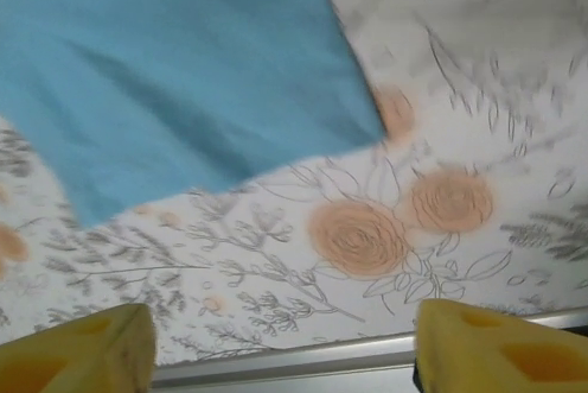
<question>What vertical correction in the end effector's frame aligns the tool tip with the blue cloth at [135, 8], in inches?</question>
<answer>1.8 inches up</answer>
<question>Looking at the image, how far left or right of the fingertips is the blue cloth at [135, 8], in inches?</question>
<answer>2.1 inches to the left</answer>
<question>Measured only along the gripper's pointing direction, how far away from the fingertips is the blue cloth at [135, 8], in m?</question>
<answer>Approximately 0.104 meters</answer>
